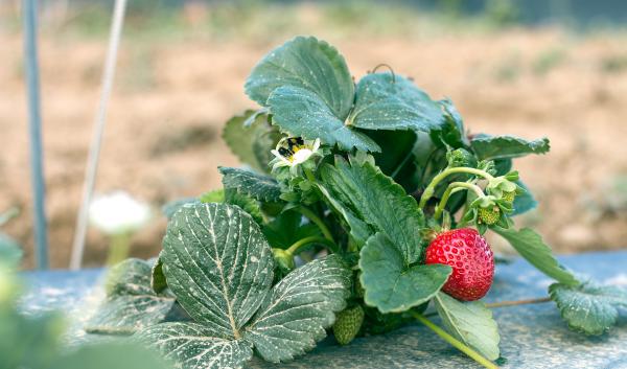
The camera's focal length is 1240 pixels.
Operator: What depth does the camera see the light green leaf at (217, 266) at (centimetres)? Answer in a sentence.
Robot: The camera is separated from the light green leaf at (217, 266) by 54 cm.
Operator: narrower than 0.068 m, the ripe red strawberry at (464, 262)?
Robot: yes
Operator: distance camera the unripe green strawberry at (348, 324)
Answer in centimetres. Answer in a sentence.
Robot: The range from the camera to the unripe green strawberry at (348, 324) is 55 cm.
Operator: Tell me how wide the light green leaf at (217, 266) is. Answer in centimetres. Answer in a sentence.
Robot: To fit around the light green leaf at (217, 266), the fingers should spread 6 cm.
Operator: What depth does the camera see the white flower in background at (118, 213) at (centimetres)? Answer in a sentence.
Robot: The estimated depth of the white flower in background at (118, 213) from the camera is 61 cm.
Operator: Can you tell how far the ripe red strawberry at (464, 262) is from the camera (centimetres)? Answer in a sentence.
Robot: The distance between the lens and the ripe red strawberry at (464, 262) is 53 cm.
